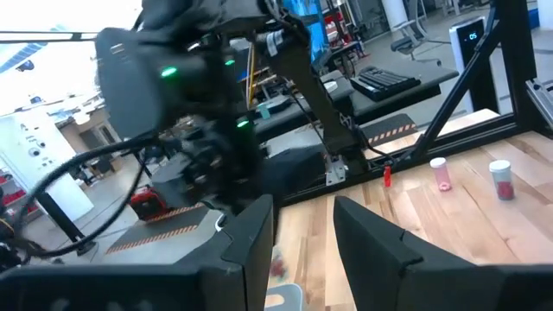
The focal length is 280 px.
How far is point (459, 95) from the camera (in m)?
0.564
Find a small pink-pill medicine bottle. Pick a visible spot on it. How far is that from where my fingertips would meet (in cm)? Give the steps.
Where the fingertips would meet: pixel (304, 207), depth ≈ 11.0 cm
Small pink-pill medicine bottle: pixel (438, 163), depth ≈ 51.3 cm
Ahead = object depth - fingertip depth = 51.3 - 11.0 = 40.3 cm
Right of the fingertips ≈ 28.4 cm
Down from the fingertips ≈ -0.9 cm
Straight-line distance = √(ahead² + right² + down²) = √(40.3² + 28.4² + (-0.9)²) = 49.3 cm
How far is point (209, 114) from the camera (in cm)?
23.8
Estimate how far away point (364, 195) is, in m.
0.628
